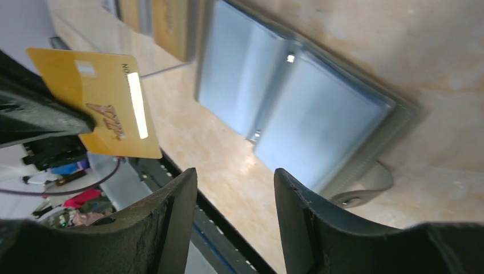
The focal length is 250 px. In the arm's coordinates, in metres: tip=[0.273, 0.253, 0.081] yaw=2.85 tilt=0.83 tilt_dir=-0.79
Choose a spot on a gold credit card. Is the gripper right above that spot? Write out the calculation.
Gold credit card: at (91, 79)
Going straight down, the gripper lands at: (284, 142)
Gap right in the picture: about -0.064 m
Gap up in the picture: about 0.054 m
Picture right, in the arm's axes = (cos(yaw), sin(yaw)) = (cos(2.85), sin(2.85)) = (-0.958, 0.287)
Picture up, in the arm's axes = (-sin(yaw), cos(yaw)) = (-0.287, -0.958)
Move = gap right * picture right + gap up * picture up = -0.064 * (-0.958, 0.287) + 0.054 * (-0.287, -0.958) = (0.046, -0.070) m
Target = tip + move = (0.273, 0.253) + (0.046, -0.070) = (0.319, 0.183) m
Length of the move = sqrt(0.046^2 + (-0.070)^2) = 0.084 m
Lined up (within 0.02 m)? 0.084 >= 0.02, so no
